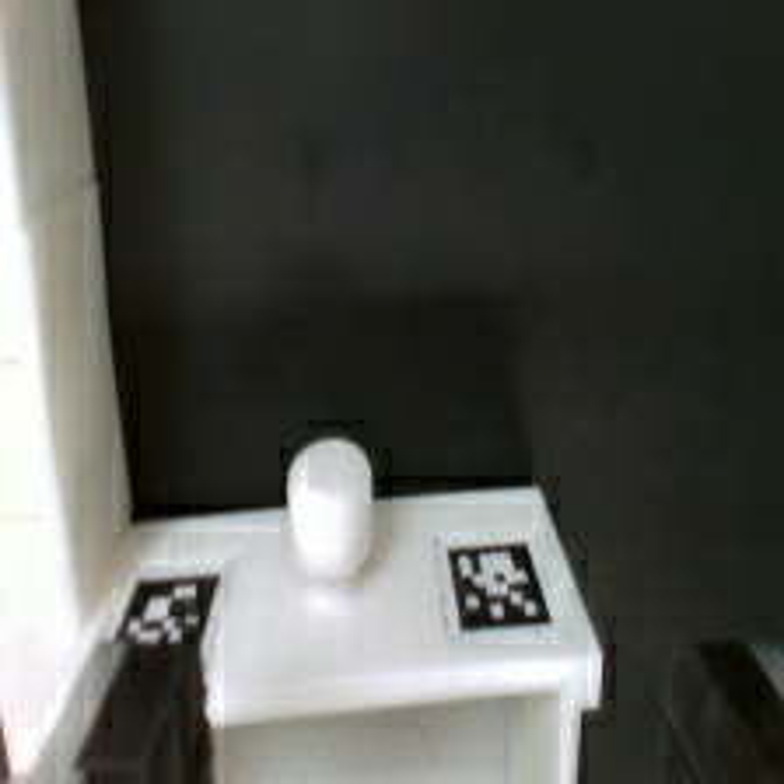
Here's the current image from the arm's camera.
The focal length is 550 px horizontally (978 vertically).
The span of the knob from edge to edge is 1.8 centimetres.
